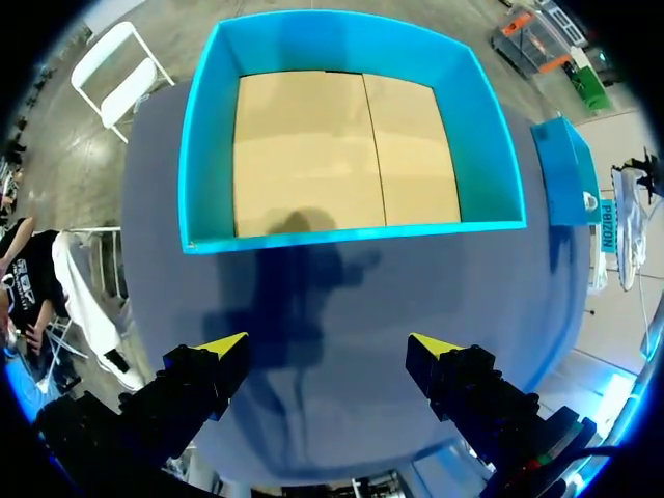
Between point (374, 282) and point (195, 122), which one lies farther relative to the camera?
point (374, 282)

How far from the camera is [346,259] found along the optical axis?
0.31m

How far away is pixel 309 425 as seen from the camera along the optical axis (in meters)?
0.32

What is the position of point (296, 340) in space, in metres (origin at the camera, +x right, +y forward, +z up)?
(-0.051, 0.307, -0.129)

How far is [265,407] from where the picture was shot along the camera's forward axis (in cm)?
30.9

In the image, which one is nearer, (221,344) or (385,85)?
(221,344)

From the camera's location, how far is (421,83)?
0.972ft

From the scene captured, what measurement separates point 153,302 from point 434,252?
47.3cm

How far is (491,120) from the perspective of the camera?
0.677ft

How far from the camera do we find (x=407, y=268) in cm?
32.1

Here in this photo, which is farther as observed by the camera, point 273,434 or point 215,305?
point 273,434

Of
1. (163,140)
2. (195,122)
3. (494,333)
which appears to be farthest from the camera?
(494,333)

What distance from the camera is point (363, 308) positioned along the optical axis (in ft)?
1.04

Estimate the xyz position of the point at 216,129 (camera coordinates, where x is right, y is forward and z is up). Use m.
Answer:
(-0.132, 0.199, 0.145)

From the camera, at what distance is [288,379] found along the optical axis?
31.0 centimetres

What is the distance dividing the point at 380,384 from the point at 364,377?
0.04 meters

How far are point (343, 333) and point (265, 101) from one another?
1.247ft

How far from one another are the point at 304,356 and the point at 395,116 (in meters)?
0.41

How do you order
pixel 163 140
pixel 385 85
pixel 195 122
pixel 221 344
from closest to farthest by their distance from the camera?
pixel 221 344 < pixel 195 122 < pixel 163 140 < pixel 385 85

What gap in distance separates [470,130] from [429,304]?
0.973 ft

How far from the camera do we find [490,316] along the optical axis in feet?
1.18

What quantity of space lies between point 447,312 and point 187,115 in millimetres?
454

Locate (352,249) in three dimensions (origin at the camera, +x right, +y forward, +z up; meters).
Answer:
(0.031, 0.307, 0.007)
